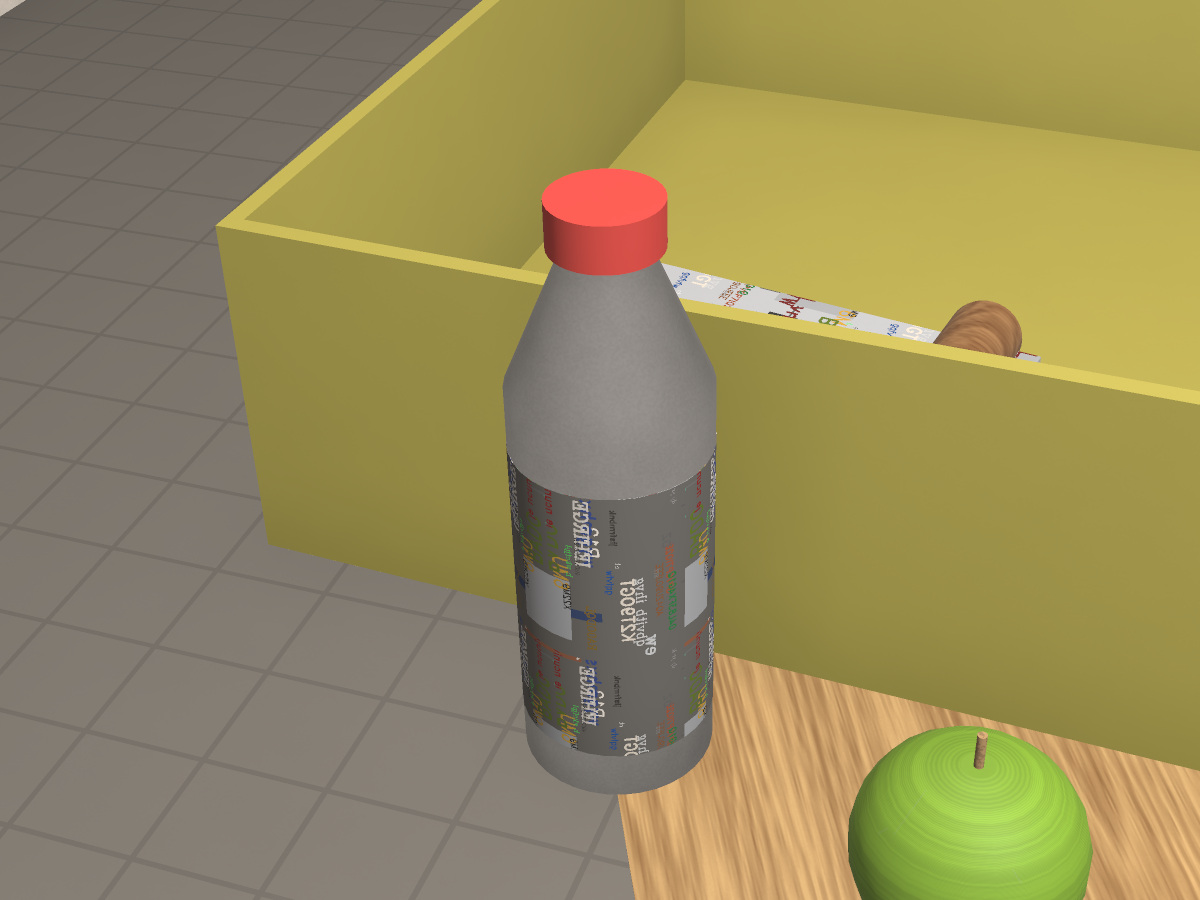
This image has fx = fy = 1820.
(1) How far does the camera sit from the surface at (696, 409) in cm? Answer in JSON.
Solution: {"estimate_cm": 45.0}
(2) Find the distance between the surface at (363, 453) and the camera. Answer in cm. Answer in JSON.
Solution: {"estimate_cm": 57.0}
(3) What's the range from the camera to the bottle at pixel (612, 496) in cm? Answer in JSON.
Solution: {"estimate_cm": 45.2}
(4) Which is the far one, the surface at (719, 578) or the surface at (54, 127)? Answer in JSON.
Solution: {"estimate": "surface at (54, 127)"}
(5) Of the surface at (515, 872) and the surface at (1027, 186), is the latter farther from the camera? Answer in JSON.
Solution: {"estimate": true}
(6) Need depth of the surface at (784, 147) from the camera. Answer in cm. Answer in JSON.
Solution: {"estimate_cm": 83.8}
